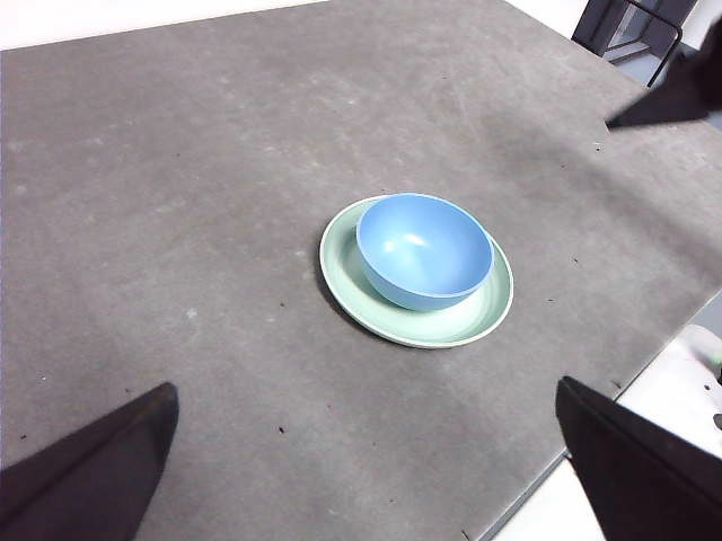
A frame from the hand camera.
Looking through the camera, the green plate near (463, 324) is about 50 centimetres away.
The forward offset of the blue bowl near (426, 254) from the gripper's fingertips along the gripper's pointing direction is 41 centimetres.
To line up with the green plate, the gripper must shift right.
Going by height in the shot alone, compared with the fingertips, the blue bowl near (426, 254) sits higher.
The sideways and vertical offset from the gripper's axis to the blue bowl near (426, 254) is 6 centimetres to the right and 10 centimetres down.
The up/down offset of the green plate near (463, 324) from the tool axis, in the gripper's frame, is 15 centimetres down.
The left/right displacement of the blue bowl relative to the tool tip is 6 centimetres to the right.
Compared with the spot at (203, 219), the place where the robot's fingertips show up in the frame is lower.
